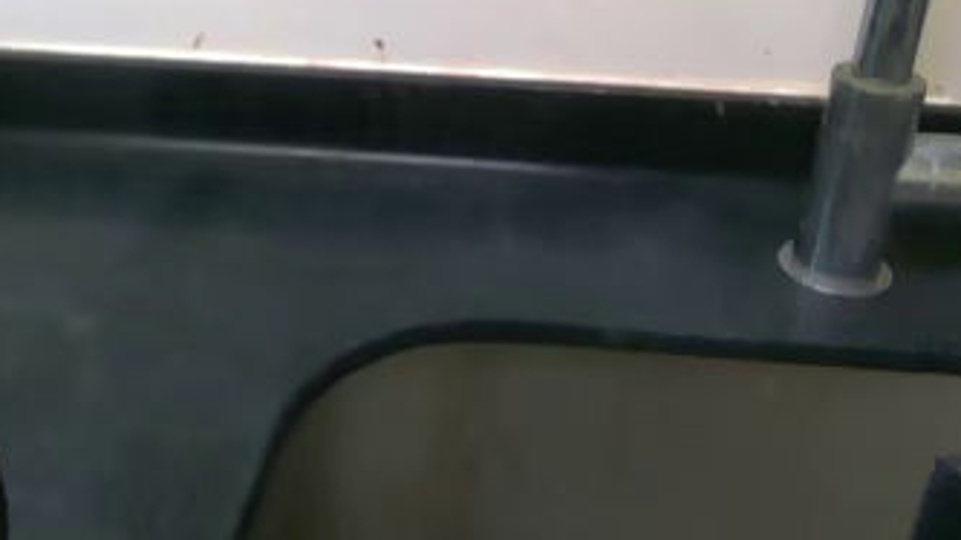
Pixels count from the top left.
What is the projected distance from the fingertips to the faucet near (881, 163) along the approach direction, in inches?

10.4 inches

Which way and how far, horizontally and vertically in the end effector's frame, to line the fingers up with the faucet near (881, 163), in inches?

6.3 inches right; 4.1 inches down

